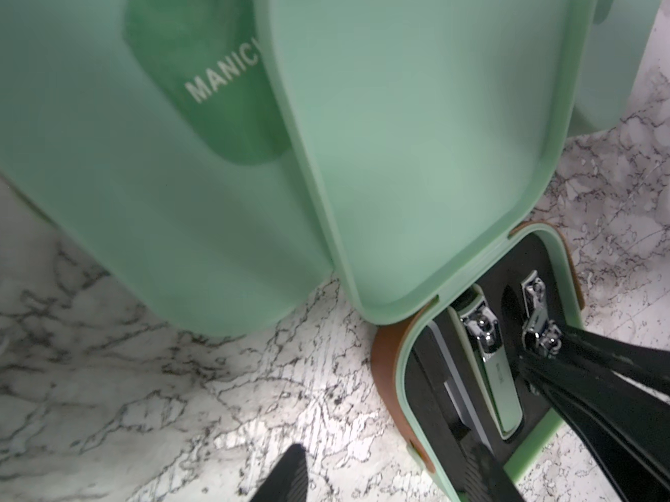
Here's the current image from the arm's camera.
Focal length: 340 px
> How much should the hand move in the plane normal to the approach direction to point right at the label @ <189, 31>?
1.6 inches to the left, 3.8 inches up.
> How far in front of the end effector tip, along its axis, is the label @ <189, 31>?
0.9 inches.
